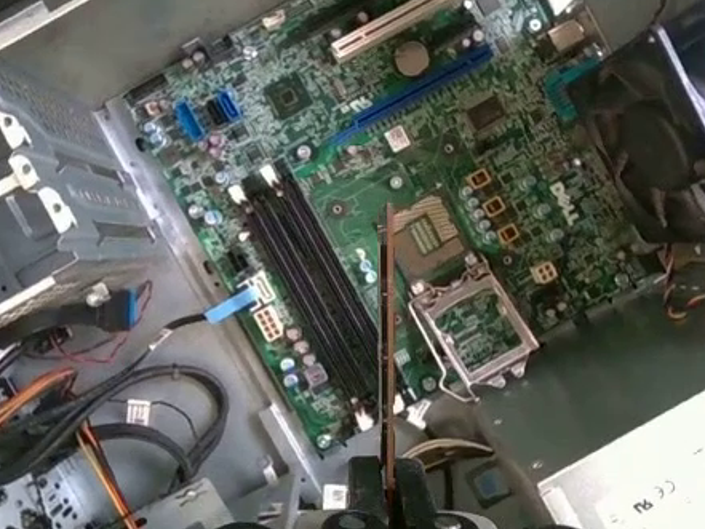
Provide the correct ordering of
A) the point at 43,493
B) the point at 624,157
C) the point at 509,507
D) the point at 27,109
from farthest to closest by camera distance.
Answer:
the point at 509,507 → the point at 43,493 → the point at 624,157 → the point at 27,109

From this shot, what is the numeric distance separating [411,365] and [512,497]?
0.11m

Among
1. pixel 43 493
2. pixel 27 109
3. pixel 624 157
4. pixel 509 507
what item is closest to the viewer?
pixel 27 109

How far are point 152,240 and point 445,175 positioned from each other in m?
0.17

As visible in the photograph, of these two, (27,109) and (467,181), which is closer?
(27,109)

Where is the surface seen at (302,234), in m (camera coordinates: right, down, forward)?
(-0.029, -0.018, 0.369)

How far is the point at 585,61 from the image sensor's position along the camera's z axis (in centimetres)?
35.9

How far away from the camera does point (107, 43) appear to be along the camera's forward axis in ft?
1.02

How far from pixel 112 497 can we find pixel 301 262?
0.16 metres

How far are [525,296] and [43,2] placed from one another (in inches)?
11.30

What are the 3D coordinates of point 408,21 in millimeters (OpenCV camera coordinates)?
(32, -138, 362)

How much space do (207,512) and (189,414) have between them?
0.07 m

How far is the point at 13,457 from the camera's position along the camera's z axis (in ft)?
1.10

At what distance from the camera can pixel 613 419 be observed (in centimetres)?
25.7

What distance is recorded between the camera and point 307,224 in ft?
1.21

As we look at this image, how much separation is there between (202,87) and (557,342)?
0.849ft

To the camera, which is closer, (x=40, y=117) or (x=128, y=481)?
(x=40, y=117)

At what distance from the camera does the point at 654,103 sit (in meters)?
0.26

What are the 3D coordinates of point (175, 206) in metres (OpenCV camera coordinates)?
(-0.107, -0.035, 0.380)

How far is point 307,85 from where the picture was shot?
0.37 metres

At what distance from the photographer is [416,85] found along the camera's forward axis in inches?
14.37

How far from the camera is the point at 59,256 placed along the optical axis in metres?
0.38

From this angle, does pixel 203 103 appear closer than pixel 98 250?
No
